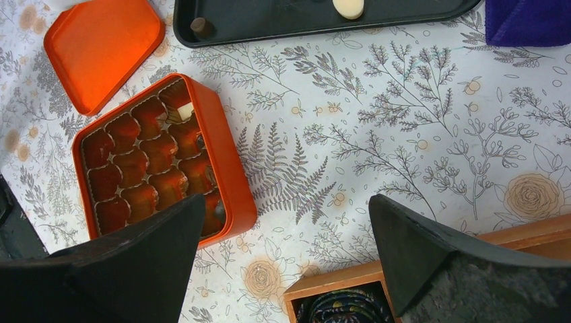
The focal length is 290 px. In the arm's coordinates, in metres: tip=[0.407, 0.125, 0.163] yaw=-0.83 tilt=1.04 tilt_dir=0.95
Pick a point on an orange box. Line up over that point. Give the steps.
Orange box: pixel (231, 181)
Going straight down, the gripper lands at: (340, 201)
Offset right in the picture ≈ -0.106 m
Offset up in the picture ≈ 0.020 m
Picture right, in the arm's axes = (cos(yaw), sin(yaw)) = (cos(-0.83), sin(-0.83)) = (0.675, -0.738)
Picture up, in the arm's axes = (-sin(yaw), cos(yaw)) = (0.738, 0.675)
Move = offset right × picture right + offset up × picture up = -0.106 × (0.675, -0.738) + 0.020 × (0.738, 0.675) = (-0.057, 0.092) m
Target = tip + move = (0.407, 0.125) + (-0.057, 0.092) = (0.350, 0.217) m
Distance to move = √((-0.057)² + 0.092²) = 0.108 m
Lined up before moving (within 0.02 m)? 0.108 ≥ 0.02, so no
